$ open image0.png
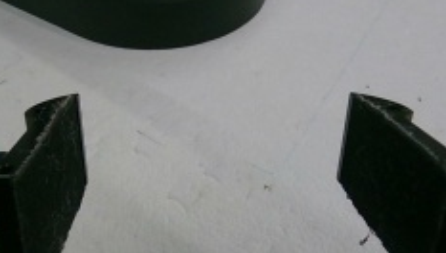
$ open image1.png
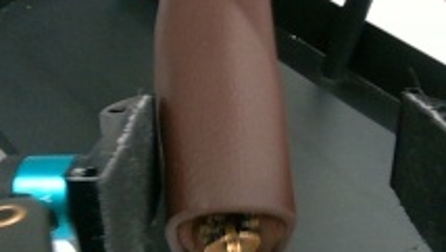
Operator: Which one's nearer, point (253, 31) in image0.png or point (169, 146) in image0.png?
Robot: Point (169, 146) in image0.png is closer to the camera.
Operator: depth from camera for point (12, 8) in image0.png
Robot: It's roughly 259 mm from the lens.
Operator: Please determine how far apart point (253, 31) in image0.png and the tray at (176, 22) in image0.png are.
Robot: They're about 51 mm apart.
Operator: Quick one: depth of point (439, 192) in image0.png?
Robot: Roughly 78 mm from the viewpoint.
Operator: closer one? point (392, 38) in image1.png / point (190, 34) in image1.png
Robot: Closer: point (190, 34) in image1.png
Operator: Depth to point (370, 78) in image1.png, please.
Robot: It's roughly 220 mm from the lens.
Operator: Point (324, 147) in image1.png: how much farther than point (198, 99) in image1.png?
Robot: Estimated 100 mm.
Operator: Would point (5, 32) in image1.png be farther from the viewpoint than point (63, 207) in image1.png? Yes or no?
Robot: yes
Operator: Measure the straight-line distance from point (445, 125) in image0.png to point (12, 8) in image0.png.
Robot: Just about 258 mm.
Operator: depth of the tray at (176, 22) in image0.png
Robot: That's 227 mm.
